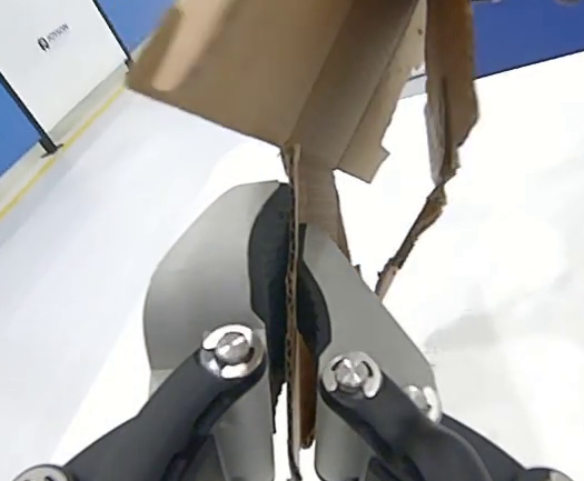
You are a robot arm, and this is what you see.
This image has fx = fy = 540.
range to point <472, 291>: 399 mm
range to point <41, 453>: 1395 mm
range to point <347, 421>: 84 mm
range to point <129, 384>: 473 mm
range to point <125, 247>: 2103 mm
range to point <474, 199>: 477 mm
